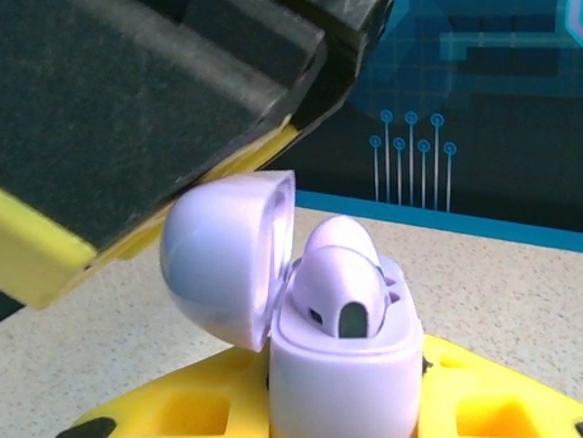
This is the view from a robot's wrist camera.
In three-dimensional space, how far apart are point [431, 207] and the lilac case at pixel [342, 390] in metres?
0.67
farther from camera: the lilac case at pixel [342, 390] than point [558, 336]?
No.
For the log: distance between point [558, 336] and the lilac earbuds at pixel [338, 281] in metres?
0.46
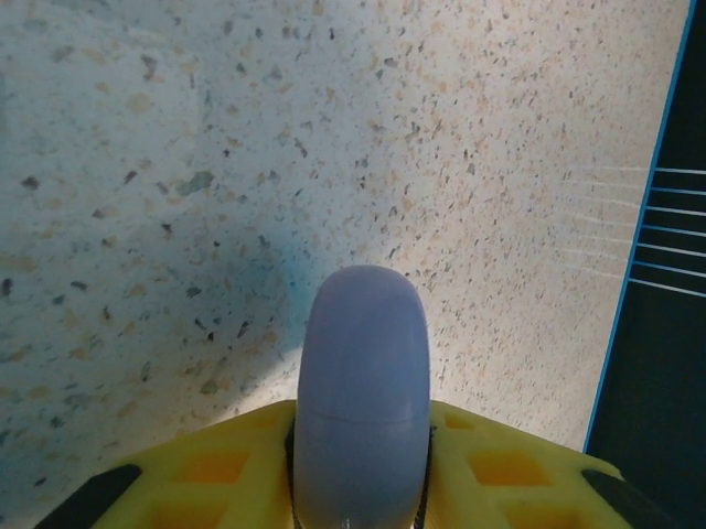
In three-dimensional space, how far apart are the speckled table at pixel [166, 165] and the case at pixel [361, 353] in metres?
0.05
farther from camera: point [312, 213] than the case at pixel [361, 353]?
Yes.
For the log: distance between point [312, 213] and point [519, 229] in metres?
0.12
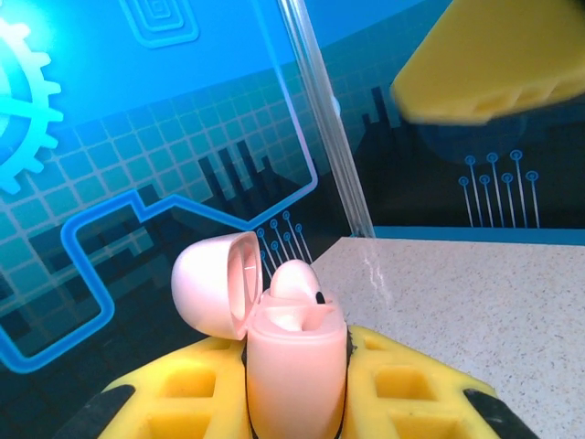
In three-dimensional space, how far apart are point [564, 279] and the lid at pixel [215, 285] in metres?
0.55
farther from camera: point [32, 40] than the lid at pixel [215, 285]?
Yes.
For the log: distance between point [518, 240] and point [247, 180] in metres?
0.48
